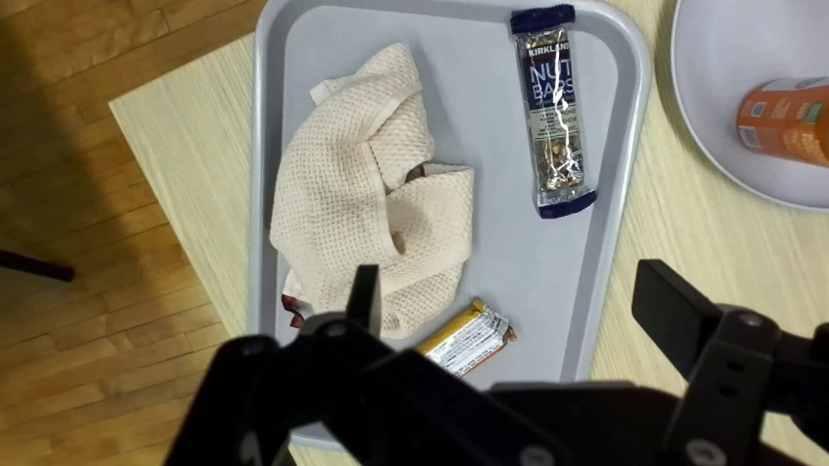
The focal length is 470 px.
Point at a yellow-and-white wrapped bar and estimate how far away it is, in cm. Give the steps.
Location: (466, 340)
Edges: (450, 320), (483, 361)
Apparent size = √((483 − 450)² + (361 − 320)²) = 53 px
Actual size ≈ 4.4 cm
Depth = focal length × actual size ÷ apparent size = 470 × 4.4 ÷ 53 = 39.0 cm
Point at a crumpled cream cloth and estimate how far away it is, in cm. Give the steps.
Location: (337, 200)
Edges: (285, 149), (472, 220)
Apparent size = √((472 − 285)² + (220 − 149)²) = 200 px
Actual size ≈ 15.6 cm
Depth = focal length × actual size ÷ apparent size = 470 × 15.6 ÷ 200 = 36.7 cm
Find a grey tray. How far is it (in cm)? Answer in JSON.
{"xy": [499, 246], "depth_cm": 40.6}
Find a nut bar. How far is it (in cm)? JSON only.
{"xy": [552, 110], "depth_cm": 35.8}
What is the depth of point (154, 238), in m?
1.25
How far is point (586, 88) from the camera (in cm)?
36.9
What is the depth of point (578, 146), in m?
0.37
